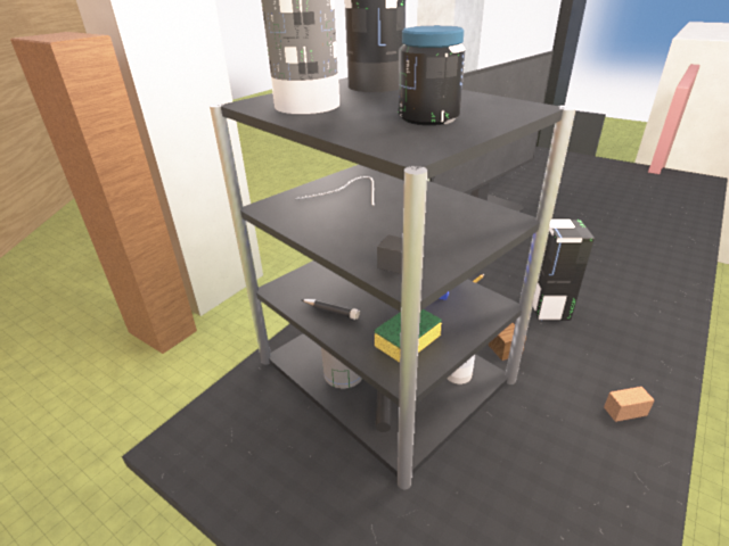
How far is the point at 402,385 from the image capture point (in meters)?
0.565

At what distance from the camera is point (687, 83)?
60.46 inches

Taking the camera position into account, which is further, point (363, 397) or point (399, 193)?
point (363, 397)

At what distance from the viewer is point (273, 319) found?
6.809 ft

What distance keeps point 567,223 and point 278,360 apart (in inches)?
25.01

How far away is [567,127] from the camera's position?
58.9 cm

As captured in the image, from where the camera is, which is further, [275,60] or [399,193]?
[399,193]

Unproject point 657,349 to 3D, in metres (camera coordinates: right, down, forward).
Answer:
(0.578, 0.152, 0.913)

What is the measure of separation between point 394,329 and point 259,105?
36.7 centimetres

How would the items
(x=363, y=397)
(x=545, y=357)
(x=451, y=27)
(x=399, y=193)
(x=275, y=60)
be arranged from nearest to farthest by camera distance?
(x=451, y=27), (x=275, y=60), (x=399, y=193), (x=363, y=397), (x=545, y=357)

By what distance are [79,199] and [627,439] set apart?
1777 millimetres

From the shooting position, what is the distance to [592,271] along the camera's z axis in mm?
1148

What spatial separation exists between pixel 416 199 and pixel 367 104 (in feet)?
0.858

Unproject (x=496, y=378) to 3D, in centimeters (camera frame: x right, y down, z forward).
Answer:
(23.9, 19.2, 84.3)

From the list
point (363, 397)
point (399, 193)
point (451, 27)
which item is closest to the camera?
point (451, 27)

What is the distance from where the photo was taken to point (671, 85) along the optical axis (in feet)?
7.011

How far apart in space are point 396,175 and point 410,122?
0.132m

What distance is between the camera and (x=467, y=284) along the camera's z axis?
81.6 centimetres

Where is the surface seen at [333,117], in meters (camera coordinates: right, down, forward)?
(-0.039, -0.193, 0.575)

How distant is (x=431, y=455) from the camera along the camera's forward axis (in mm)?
725

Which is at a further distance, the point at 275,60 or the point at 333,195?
the point at 333,195

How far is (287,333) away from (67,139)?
107.7cm

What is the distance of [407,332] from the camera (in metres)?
0.516
